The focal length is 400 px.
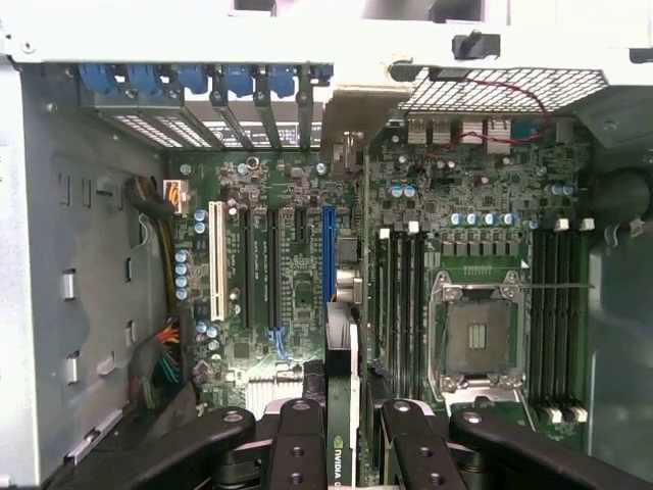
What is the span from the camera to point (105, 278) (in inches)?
8.40

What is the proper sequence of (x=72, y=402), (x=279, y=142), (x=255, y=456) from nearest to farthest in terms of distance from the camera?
(x=255, y=456)
(x=72, y=402)
(x=279, y=142)

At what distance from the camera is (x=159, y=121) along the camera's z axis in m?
0.215

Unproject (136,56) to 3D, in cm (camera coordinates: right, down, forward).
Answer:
(-7.0, -7.1, 14.6)

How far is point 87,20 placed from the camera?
5.69 inches

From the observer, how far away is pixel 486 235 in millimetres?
309

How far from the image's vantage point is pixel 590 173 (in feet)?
1.020

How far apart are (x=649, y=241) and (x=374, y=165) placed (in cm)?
19.0

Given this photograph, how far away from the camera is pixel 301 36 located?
14.9 cm

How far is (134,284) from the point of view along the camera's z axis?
0.817ft

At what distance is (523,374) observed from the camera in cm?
31.5

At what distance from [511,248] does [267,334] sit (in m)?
0.196

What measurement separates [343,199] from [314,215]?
0.025 meters

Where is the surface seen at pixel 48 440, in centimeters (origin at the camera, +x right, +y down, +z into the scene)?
(-11.4, 7.9, 16.3)

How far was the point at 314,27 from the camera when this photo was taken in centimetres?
14.9

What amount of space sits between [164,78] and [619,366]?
34.8 centimetres

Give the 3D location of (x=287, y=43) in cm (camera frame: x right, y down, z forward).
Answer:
(-1.4, -7.7, 14.9)

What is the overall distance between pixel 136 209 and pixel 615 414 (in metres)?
0.366

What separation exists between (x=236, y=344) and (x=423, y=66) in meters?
0.232

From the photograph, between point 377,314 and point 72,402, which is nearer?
point 72,402

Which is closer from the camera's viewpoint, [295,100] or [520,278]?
[295,100]

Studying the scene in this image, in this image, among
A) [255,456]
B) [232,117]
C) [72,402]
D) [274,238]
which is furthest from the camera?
[274,238]
